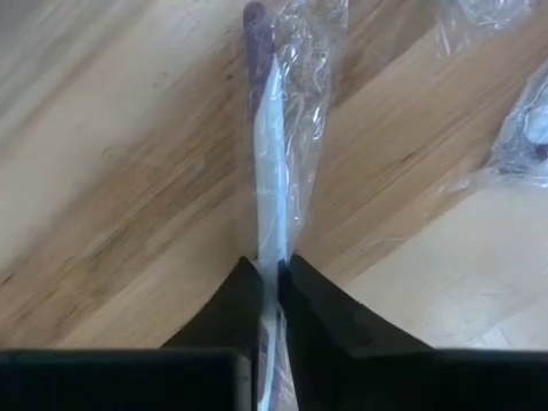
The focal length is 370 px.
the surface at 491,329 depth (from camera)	11.2 centimetres
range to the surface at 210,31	7.9 centimetres
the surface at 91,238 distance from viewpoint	9.3 centimetres
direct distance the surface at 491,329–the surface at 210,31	11.1 centimetres
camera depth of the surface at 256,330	6.5 centimetres
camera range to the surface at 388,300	10.6 centimetres
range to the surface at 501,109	9.0 centimetres
